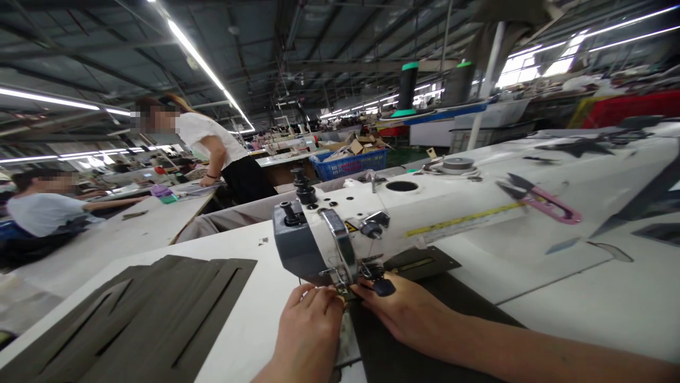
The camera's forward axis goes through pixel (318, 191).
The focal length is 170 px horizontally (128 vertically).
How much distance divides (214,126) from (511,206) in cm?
127.0

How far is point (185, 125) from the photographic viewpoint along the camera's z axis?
0.922 meters

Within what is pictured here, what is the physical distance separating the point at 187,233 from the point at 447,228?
0.882 meters

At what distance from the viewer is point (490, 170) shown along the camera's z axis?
0.169 m

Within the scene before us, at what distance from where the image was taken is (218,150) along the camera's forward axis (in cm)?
100.8

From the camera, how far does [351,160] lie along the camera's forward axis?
138.3 centimetres

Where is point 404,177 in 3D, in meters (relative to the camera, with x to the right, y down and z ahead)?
(0.100, -0.022, 0.192)

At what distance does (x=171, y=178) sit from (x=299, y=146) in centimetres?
141.7

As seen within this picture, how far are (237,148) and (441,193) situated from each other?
1.143 m

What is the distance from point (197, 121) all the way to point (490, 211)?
4.056 feet

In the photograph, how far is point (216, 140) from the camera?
97.5 cm

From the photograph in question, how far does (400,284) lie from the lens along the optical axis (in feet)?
0.729

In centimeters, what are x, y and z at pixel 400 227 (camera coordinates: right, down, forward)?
(7.6, 4.4, 15.3)

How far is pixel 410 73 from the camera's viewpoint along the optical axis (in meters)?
0.362

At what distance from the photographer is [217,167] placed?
42.60 inches

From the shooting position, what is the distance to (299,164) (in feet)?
6.496

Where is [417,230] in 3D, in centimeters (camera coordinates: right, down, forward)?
(9.4, 4.9, 15.8)
